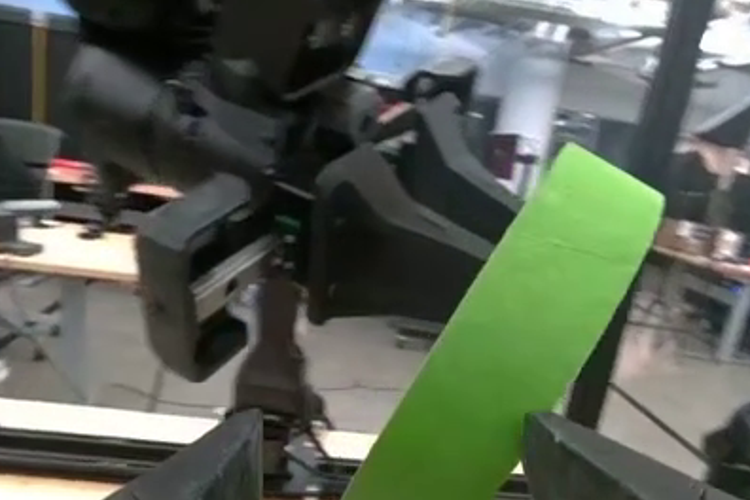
Question: Say the move that gets the fingers lined up with the green tape roll at (502, 358). Measure in cm. Round it.
Answer: right 2 / up 1

